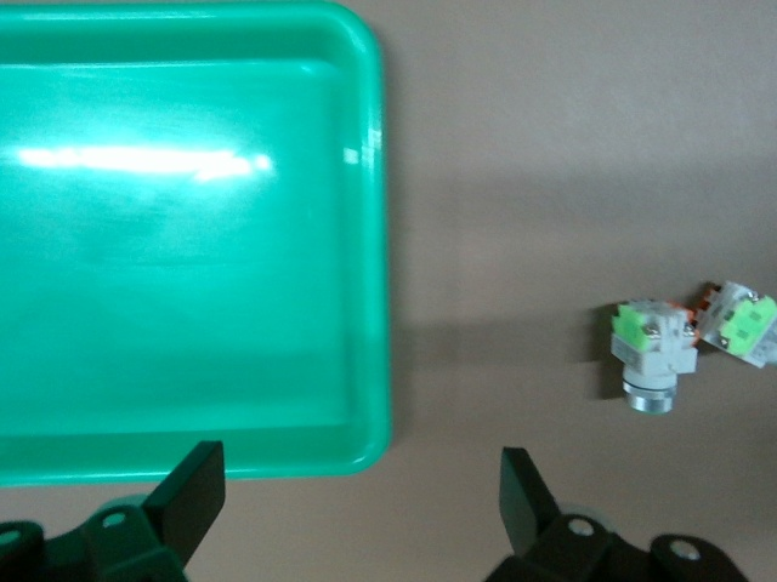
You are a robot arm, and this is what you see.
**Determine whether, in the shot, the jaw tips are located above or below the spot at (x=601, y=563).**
Above

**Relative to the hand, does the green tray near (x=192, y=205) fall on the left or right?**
left

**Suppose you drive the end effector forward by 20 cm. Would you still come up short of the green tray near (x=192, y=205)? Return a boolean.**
False

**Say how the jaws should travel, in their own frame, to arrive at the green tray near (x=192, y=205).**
Left by 10.0 cm / up by 10.4 cm / forward by 10.4 cm

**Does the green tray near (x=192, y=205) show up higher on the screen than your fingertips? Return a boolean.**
True

